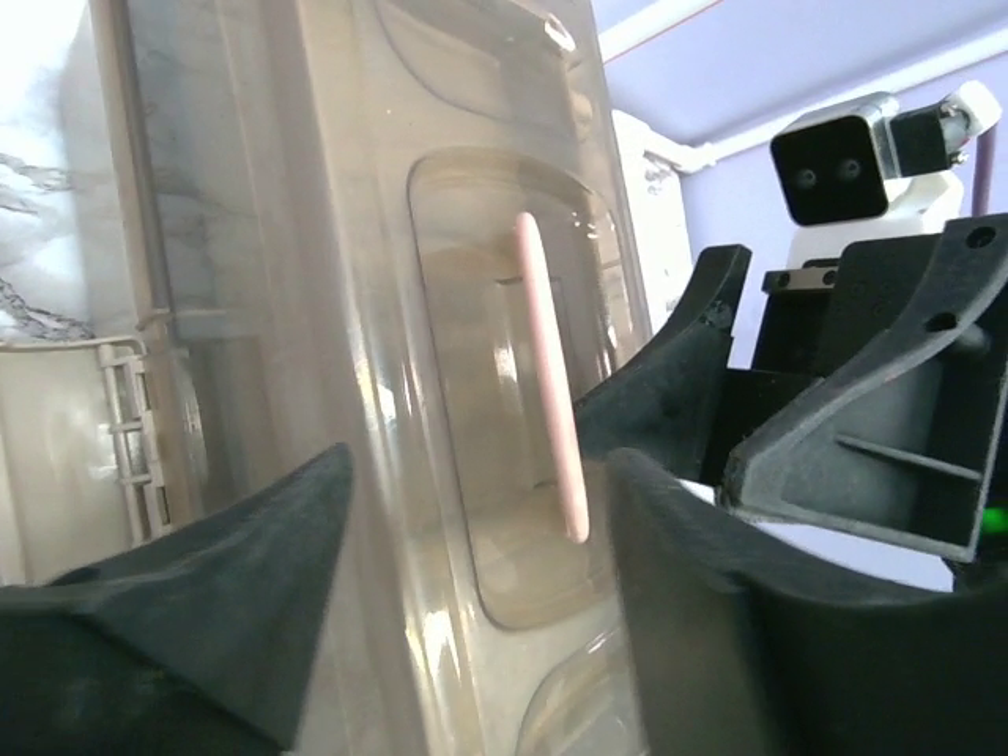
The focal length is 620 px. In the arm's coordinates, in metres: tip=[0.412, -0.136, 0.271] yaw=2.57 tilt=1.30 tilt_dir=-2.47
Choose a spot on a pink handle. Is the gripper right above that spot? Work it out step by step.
Pink handle: pixel (564, 449)
Spot straight below the gripper: (371, 478)
Offset right in the picture ≈ 0.061 m
Offset up in the picture ≈ 0.013 m
Picture right, in the arm's axes = (cos(yaw), sin(yaw)) = (cos(2.57), sin(2.57)) = (-0.841, 0.541)
Picture up, in the arm's axes = (-sin(yaw), cos(yaw)) = (-0.541, -0.841)
Move = offset right × picture right + offset up × picture up = 0.061 × (-0.841, 0.541) + 0.013 × (-0.541, -0.841) = (-0.058, 0.022) m
Target = tip + move = (0.412, -0.136) + (-0.058, 0.022) = (0.354, -0.114) m
Distance to move = √((-0.058)² + 0.022²) = 0.062 m
Lined up (within 0.02 m)? 0.062 ≥ 0.02, so no
